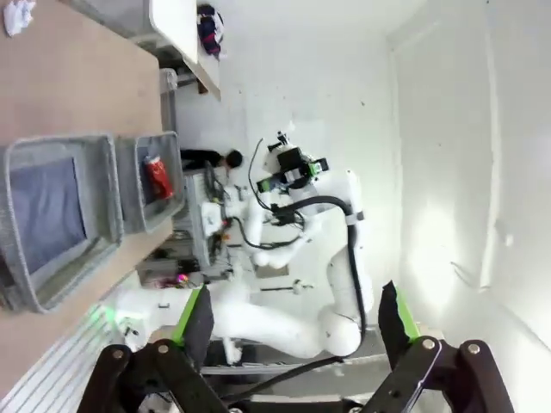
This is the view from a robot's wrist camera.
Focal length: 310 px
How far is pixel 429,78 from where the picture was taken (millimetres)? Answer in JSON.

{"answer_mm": 2405}

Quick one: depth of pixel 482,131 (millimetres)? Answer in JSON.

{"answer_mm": 1789}

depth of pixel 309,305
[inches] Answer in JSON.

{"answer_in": 150.6}

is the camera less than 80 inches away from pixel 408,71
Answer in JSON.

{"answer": false}

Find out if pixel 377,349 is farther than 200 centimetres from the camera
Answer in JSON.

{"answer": true}

